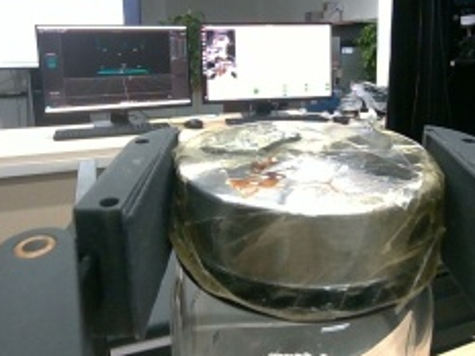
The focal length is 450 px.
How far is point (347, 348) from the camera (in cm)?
7.6
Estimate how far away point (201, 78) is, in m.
1.816
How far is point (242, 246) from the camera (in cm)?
7.5
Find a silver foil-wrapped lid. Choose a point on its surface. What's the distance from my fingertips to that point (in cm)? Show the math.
Where the fingertips would meet: at (303, 157), depth ≈ 11.4 cm
Silver foil-wrapped lid: at (310, 228), depth ≈ 7.2 cm
Forward = object depth − fingertip depth = 7.2 − 11.4 = -4.2 cm
Right of the fingertips ≈ -0.2 cm
Down from the fingertips ≈ 0.9 cm
Distance = √(forward² + right² + down²) = √((-4.2)² + (-0.2)² + 0.9²) = 4.3 cm
